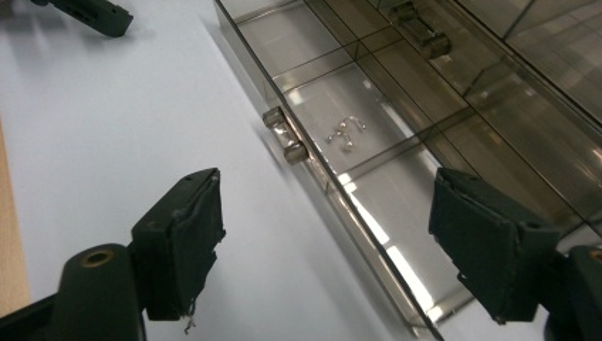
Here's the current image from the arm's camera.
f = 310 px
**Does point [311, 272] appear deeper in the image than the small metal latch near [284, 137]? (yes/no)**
no

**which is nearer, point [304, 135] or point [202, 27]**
point [304, 135]

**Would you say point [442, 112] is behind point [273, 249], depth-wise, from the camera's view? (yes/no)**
yes

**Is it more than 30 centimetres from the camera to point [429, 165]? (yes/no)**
no

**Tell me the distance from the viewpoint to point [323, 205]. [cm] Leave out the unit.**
16.5

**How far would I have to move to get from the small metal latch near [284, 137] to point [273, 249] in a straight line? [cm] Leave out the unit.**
6.2

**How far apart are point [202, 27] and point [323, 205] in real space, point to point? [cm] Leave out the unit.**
15.8

